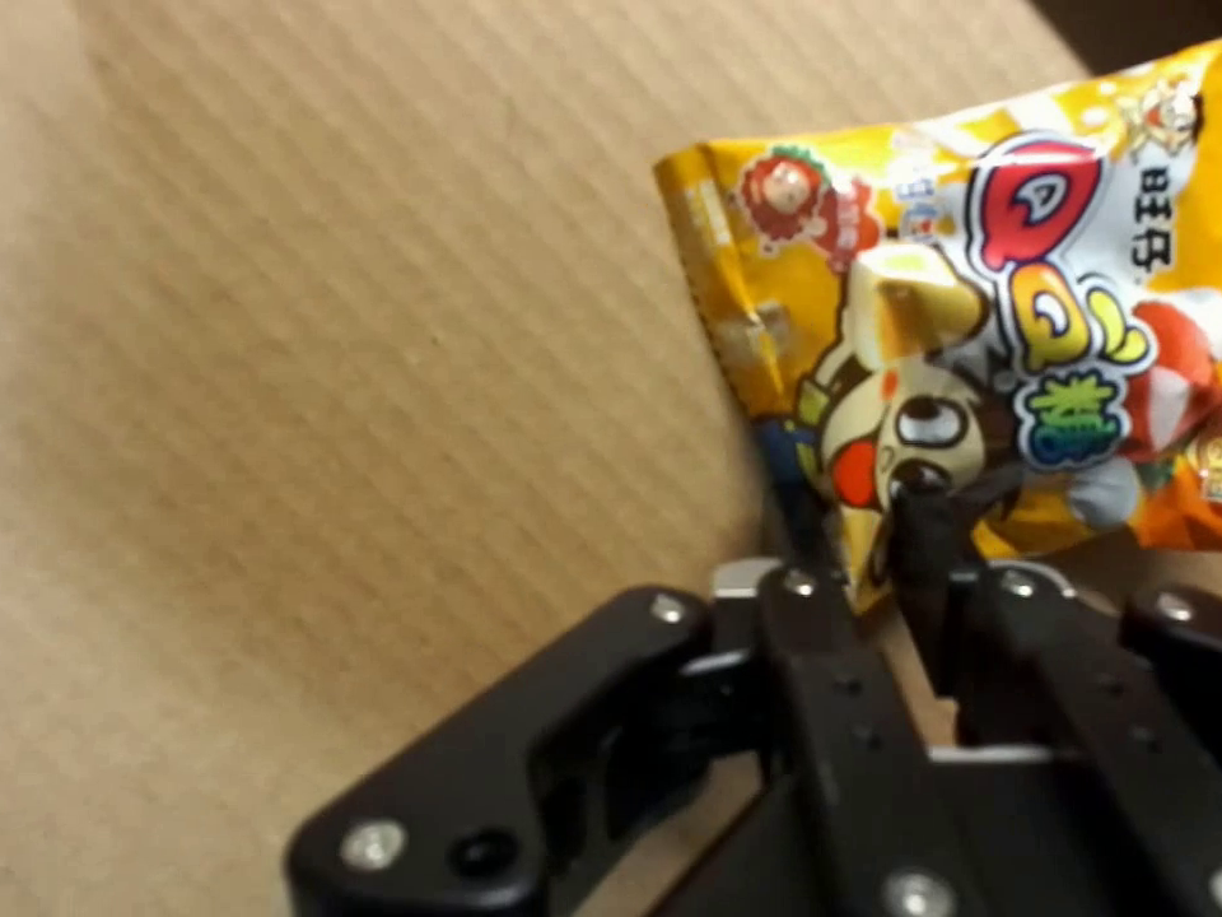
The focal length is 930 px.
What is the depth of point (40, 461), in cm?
16.0
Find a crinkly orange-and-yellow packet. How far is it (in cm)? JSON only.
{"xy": [1020, 284], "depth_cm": 14.7}
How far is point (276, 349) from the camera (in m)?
0.163
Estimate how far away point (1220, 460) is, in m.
0.151
